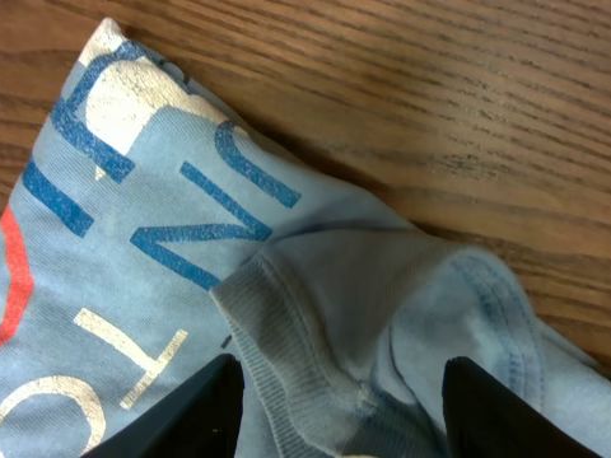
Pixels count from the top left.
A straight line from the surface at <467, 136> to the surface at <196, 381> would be 10.6 cm long.
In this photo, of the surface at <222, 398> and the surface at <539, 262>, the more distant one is the surface at <539, 262>.
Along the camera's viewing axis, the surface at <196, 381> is 7.9 cm out.
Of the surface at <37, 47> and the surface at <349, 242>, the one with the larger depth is the surface at <37, 47>.
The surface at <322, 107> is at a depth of 13.6 cm.
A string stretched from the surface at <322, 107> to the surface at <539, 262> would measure 9.0 cm.
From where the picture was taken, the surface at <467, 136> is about 12.9 cm away.
